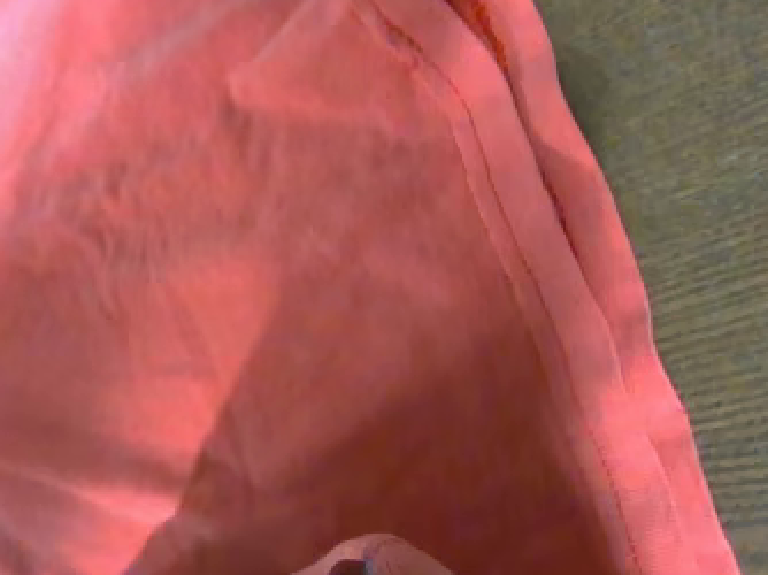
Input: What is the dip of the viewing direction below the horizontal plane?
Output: 58 degrees.
